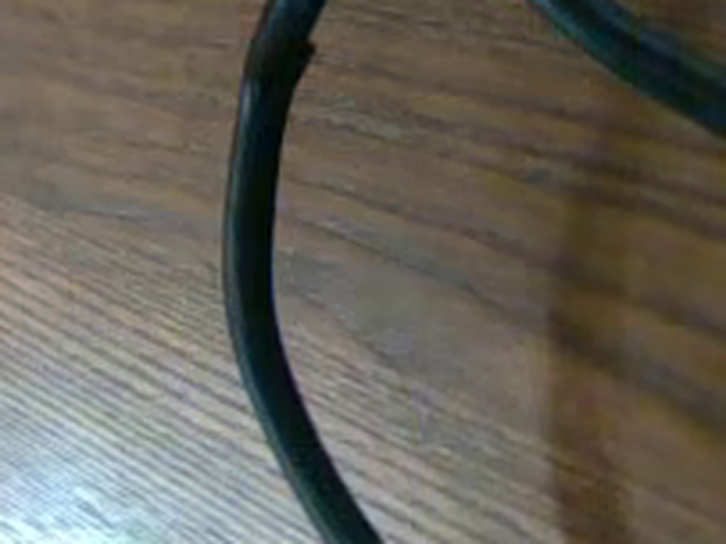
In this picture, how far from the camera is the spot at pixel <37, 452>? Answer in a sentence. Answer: In camera coordinates, the spot at pixel <37, 452> has a depth of 7.5 inches.
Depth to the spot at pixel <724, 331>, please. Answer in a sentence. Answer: Measured from the camera, the spot at pixel <724, 331> is 5.1 inches away.
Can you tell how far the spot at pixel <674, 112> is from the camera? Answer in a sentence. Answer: As far as I can tell, the spot at pixel <674, 112> is 5.4 inches from the camera.
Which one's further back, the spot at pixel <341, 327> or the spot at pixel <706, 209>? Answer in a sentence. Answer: Of the spot at pixel <341, 327> and the spot at pixel <706, 209>, the one sitting further away is the spot at pixel <341, 327>.
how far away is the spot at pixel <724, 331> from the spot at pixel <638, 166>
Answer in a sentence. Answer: The distance of the spot at pixel <638, 166> from the spot at pixel <724, 331> is about 0.9 inches.
